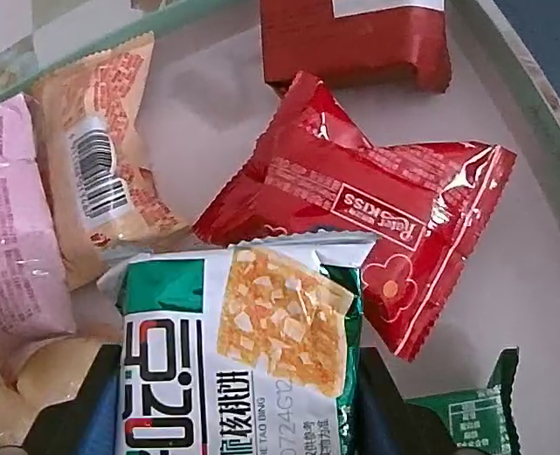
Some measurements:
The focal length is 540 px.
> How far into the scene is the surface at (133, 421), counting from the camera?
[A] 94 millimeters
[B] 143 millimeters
A
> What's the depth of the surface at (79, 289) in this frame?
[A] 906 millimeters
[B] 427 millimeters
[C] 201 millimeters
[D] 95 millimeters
C
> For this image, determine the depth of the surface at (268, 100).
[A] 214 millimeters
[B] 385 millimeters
A
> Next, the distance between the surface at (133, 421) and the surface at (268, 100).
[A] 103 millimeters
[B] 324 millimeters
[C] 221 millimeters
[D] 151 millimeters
D
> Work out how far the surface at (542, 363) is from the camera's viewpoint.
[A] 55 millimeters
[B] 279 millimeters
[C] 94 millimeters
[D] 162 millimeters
D
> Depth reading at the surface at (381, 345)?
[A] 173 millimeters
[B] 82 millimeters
A
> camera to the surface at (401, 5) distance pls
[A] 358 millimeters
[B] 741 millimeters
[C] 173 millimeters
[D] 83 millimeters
C
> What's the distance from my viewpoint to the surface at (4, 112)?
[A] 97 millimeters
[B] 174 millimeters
B
